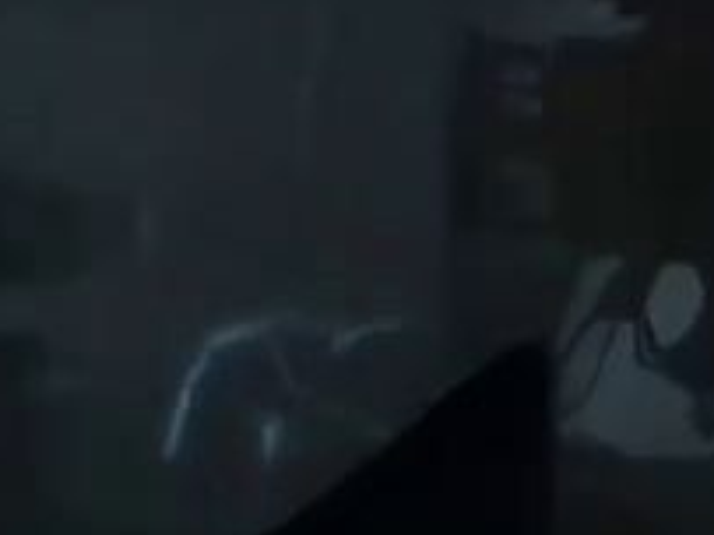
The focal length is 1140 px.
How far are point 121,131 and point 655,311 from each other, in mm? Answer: 85 millimeters.
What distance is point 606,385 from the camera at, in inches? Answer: 6.6 inches.
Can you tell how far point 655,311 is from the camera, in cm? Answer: 16.2 centimeters.
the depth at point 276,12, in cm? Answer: 17.1 centimeters.
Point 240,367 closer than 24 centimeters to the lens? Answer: Yes.
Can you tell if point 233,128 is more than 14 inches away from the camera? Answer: No.
